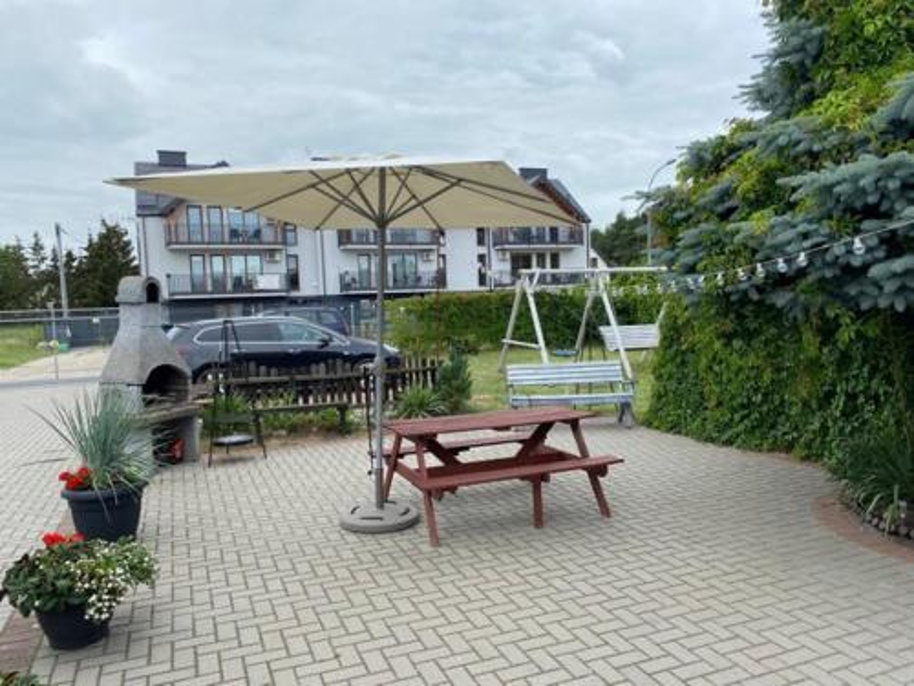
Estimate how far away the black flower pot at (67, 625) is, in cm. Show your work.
Endpoints: (40, 628), (109, 620)
Real size: about 34.9 cm
Apparent size = sqrt((109 - 40)^2 + (628 - 620)^2) = 69 px
Focal length: about 740 px
Distance = focal length * real size / apparent size = 740 * 34.9 / 69 = 374.3 cm
